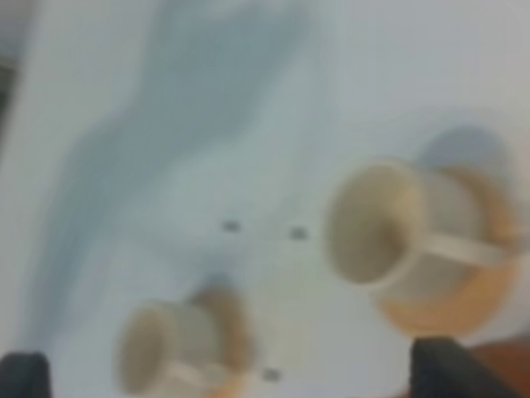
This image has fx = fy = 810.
**Question:** The white teacup at [430, 229], left of the hand or right of it? Use a full sentence.
**Answer:** The lateral correction needed for the white teacup at [430, 229] is to the right.

**Question:** Distance, please: fingertips to the handle at [466, 251]. Use a full sentence.
**Answer:** The gap between the jaw tips and the handle at [466, 251] is about 7.8 in.

**Question:** How much does the wrist need to advance for the fingertips to be even with the white teacup at [430, 229]? Use a full sentence.
**Answer:** Projected onto the approach axis, the distance from the fingertips to the white teacup at [430, 229] comes to 6.5 in.

